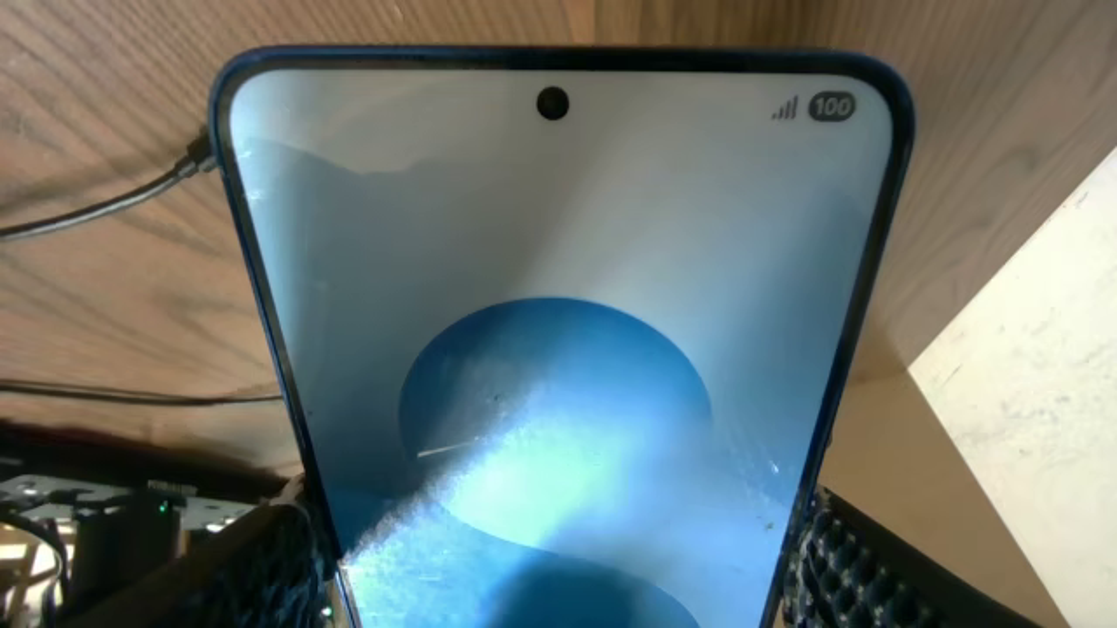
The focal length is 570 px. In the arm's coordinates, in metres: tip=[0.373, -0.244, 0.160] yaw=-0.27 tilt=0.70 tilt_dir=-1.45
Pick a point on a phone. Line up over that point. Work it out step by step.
Phone: pixel (564, 232)
Going straight down, the gripper lands at: (557, 514)
Gap right in the picture ≈ 0.009 m
Gap up in the picture ≈ 0.041 m
Picture right, in the arm's axes = (cos(yaw), sin(yaw)) = (cos(-0.27), sin(-0.27)) = (0.964, -0.267)
Picture up, in the arm's axes = (-sin(yaw), cos(yaw)) = (0.267, 0.964)
Move = gap right · picture right + gap up · picture up = 0.009 · (0.964, -0.267) + 0.041 · (0.267, 0.964) = (0.020, 0.037) m
Target = tip + move = (0.373, -0.244) + (0.020, 0.037) = (0.393, -0.207) m
Distance to move = √(0.020² + 0.037²) = 0.042 m
Lined up before the move (within 0.02 m)? 0.042 ≥ 0.02, so no
